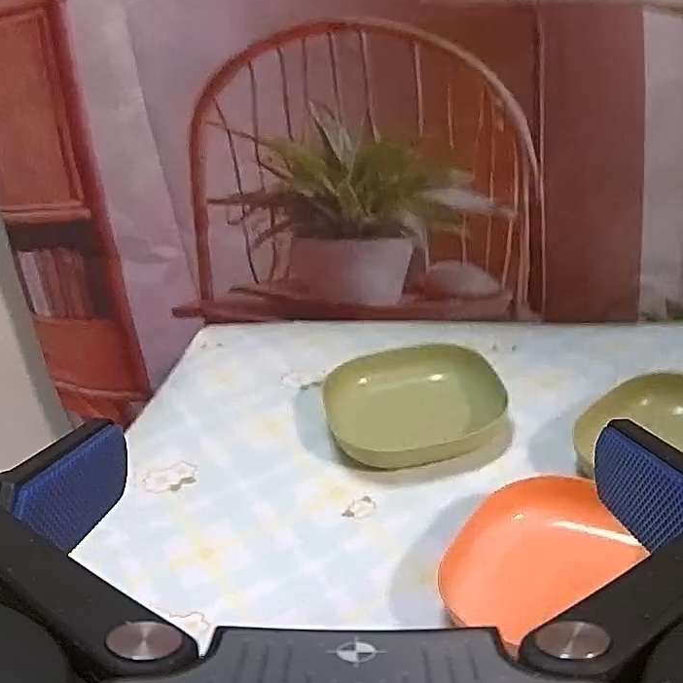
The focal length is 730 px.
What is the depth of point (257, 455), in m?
0.59
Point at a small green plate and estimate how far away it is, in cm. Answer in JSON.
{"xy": [433, 402], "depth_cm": 62.5}
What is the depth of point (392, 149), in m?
0.80
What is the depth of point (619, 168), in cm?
74.0
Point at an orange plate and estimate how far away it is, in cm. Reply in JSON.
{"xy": [542, 542], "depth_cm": 45.2}
